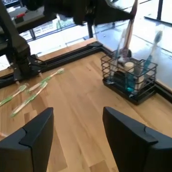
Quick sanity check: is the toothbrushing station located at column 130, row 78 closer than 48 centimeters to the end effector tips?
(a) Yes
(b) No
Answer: a
